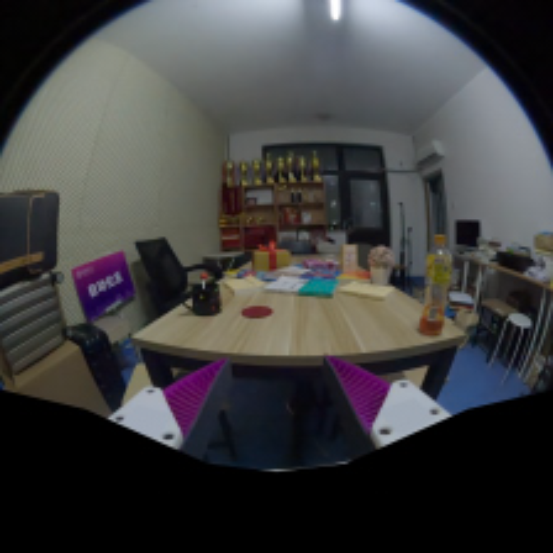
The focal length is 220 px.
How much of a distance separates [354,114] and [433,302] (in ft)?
12.76

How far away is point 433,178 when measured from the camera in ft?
9.74

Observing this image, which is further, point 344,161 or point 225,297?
point 344,161

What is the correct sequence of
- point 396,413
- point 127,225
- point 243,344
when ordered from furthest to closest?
point 127,225, point 243,344, point 396,413

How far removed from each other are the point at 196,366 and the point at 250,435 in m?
0.96

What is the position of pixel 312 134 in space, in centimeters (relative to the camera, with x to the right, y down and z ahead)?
(67.7, -268.6, 344.1)

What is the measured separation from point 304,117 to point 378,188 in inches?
75.59

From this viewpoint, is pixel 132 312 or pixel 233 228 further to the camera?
pixel 233 228

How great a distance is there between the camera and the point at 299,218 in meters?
3.57

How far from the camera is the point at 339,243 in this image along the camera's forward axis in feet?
12.54

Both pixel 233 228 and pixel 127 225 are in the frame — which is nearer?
pixel 127 225

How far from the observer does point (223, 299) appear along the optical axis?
706 millimetres

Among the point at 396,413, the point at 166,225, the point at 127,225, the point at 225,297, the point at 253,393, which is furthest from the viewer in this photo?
the point at 166,225

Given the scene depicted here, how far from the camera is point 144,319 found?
73.39 inches

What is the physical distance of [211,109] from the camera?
8.194ft

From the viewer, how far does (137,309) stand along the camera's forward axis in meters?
1.77

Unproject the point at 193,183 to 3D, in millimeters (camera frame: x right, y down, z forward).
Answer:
(-1168, -1292, 2695)

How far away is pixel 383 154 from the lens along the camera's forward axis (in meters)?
3.35

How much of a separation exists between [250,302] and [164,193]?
2107 mm

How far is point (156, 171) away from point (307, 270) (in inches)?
78.10

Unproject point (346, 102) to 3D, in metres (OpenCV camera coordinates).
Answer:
(1.104, -2.727, 2.416)

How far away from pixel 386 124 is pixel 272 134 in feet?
7.39

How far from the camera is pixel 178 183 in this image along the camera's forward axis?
233.4cm
